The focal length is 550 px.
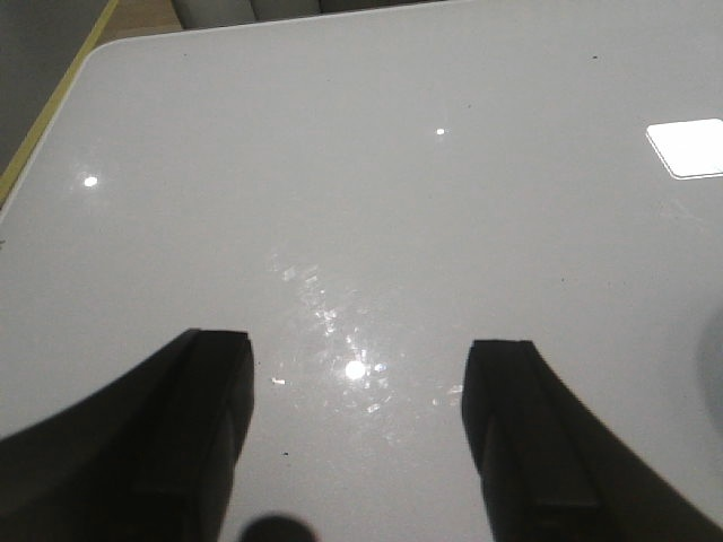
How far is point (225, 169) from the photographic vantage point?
556mm

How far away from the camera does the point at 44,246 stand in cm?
50.6

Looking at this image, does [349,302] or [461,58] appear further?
[461,58]

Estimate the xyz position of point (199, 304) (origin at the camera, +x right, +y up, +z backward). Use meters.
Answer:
(-0.130, -0.047, -0.444)

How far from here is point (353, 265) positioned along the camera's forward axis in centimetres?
45.5

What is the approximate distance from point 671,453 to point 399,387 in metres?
0.167

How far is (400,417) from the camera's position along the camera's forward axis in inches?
14.33

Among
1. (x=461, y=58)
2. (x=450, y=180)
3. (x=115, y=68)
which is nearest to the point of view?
(x=450, y=180)

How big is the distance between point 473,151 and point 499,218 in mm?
93

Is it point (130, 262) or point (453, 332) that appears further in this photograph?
point (130, 262)

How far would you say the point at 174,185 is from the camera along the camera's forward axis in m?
0.546

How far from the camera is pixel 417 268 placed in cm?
44.6

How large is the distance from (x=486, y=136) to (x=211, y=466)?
50.9cm

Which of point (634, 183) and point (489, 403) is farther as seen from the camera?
point (634, 183)

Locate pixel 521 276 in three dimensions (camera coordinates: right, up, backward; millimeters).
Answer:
(123, -23, -430)

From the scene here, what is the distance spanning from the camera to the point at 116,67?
2.357ft

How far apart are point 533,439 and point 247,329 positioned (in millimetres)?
359

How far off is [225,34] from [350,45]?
0.597 feet

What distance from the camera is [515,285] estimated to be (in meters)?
0.425

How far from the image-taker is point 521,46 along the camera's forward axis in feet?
2.153

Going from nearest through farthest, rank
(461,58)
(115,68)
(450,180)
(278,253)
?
(278,253) → (450,180) → (461,58) → (115,68)

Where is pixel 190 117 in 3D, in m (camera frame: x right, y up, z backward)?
(-0.193, 0.144, -0.624)

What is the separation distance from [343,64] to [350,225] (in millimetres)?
270
